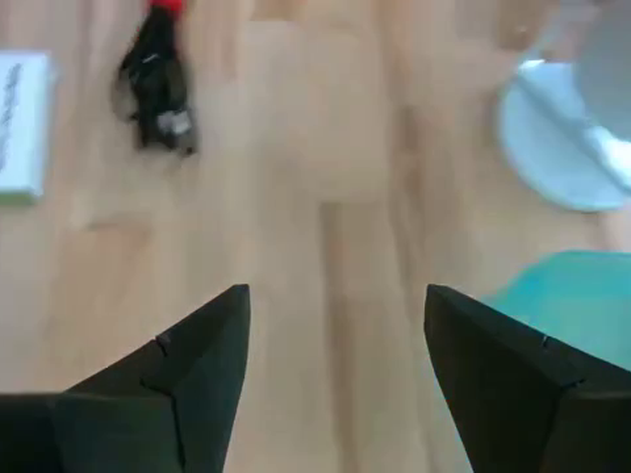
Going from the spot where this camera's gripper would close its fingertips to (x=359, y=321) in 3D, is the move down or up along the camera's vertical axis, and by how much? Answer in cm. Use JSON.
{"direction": "down", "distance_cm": 2.5}

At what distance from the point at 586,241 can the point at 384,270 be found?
125 mm

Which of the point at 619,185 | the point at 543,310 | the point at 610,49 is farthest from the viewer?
the point at 619,185

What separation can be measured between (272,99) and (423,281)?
0.137 m

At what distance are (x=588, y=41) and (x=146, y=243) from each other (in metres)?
0.253

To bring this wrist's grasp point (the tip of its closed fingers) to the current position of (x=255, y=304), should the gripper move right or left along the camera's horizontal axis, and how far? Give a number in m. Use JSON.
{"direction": "left", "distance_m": 0.038}

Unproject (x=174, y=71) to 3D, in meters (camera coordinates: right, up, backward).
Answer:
(-0.076, 0.089, -0.226)

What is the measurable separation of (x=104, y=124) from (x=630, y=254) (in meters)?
0.312

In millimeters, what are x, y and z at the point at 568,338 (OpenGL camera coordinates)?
(136, -55, -231)

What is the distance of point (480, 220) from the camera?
0.809 ft

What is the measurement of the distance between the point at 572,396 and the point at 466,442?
0.118 feet

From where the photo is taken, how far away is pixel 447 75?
0.909 ft

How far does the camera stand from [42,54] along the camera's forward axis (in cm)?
22.5

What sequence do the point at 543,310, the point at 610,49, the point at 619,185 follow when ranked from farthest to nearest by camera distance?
the point at 619,185, the point at 543,310, the point at 610,49

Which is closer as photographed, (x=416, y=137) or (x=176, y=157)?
(x=176, y=157)

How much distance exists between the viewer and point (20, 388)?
18.7cm

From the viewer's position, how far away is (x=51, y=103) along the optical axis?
0.756ft

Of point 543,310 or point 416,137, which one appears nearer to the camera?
point 543,310

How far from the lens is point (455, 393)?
91mm

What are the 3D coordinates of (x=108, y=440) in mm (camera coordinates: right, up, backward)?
(-21, -21, -42)

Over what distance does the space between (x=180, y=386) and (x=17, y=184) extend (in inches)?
7.58

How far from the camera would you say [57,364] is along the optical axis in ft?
0.630

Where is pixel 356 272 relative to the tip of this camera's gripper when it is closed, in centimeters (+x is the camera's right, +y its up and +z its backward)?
(1.4, -0.1, -11.7)

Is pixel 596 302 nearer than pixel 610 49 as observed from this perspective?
No

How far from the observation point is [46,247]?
207mm

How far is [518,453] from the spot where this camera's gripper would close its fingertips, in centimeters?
5.0

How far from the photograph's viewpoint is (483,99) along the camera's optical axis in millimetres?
275
